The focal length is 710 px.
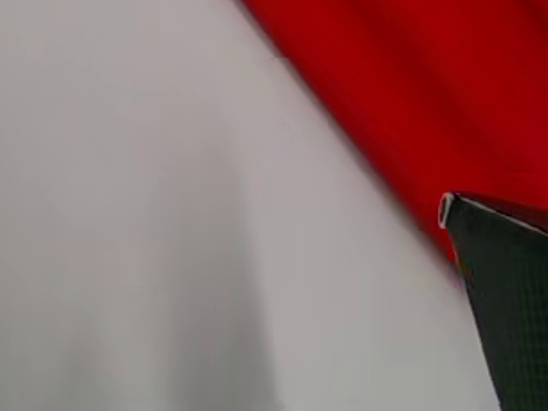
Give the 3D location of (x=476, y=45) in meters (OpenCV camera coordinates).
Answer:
(0.059, -0.047, 0.214)

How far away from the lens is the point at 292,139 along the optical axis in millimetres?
190

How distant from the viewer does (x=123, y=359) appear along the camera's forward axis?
14.6 cm

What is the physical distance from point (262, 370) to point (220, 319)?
0.014 meters

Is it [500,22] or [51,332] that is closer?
[51,332]

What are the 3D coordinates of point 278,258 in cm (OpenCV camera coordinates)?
(0.1, 1.2, 16.9)

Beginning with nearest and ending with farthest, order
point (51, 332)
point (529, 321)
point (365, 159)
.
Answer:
1. point (529, 321)
2. point (51, 332)
3. point (365, 159)

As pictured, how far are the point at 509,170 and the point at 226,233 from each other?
0.083 meters

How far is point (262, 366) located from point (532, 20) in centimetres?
14.0

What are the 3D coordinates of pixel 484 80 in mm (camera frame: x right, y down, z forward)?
(59, -36, 209)

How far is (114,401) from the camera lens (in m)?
0.143

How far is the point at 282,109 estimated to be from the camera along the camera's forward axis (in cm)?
19.4

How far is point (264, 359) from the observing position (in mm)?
156

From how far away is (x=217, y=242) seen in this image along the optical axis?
16.5 centimetres

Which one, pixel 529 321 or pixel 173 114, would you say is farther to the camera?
pixel 173 114

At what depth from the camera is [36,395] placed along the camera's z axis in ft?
0.448

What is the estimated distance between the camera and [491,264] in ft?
0.310

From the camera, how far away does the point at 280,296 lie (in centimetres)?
16.4

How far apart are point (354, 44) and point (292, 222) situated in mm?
59

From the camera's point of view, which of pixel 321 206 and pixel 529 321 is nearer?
pixel 529 321

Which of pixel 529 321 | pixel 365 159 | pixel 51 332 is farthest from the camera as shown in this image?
pixel 365 159

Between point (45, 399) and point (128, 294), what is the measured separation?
0.028 meters
